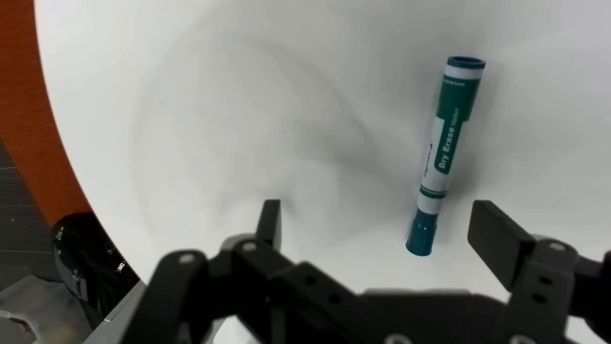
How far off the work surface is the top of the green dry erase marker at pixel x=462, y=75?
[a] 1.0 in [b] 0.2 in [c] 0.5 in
[a] 1.0 in
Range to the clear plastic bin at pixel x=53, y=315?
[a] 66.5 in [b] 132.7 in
[a] 66.5 in
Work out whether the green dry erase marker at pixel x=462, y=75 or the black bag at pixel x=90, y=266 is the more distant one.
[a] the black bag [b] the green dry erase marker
[a] the black bag
